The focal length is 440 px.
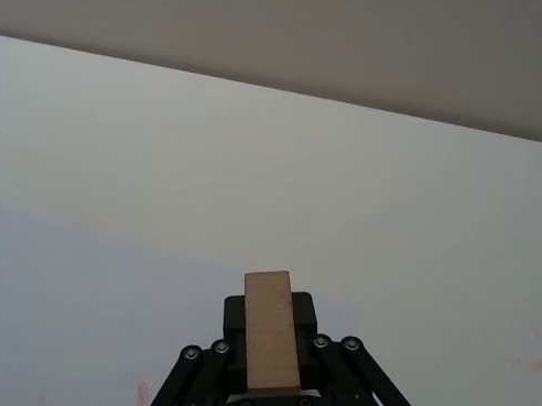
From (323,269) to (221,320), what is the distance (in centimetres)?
5.9

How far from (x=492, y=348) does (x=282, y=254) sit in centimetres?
10.6

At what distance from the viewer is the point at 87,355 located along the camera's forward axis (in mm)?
180

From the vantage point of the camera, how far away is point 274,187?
0.262 meters

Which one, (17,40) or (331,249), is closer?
(331,249)

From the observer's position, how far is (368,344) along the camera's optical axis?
7.70 inches

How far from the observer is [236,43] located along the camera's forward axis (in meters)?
0.331

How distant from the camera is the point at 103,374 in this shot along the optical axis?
175 mm

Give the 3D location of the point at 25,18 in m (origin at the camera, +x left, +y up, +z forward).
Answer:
(0.213, 0.161, 0.364)

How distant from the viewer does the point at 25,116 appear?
0.971 ft

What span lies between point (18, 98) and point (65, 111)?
0.139 feet

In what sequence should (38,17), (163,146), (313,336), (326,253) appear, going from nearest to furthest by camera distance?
(313,336)
(326,253)
(163,146)
(38,17)

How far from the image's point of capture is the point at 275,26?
313 mm

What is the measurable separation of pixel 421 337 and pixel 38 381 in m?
0.165

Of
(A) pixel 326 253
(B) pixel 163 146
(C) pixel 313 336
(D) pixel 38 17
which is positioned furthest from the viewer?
(D) pixel 38 17

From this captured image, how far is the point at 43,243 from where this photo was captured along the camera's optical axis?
0.719 ft

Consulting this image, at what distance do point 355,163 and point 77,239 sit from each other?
17.2 cm

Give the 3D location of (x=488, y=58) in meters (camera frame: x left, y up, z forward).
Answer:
(-0.145, 0.096, 0.290)

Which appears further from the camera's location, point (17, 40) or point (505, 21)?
point (17, 40)

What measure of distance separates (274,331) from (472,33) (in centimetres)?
24.2

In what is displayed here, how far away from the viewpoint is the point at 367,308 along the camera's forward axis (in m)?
0.208

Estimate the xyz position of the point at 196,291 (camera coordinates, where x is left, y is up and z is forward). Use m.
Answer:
(0.036, -0.042, 0.207)

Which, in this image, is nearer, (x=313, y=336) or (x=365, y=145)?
(x=313, y=336)
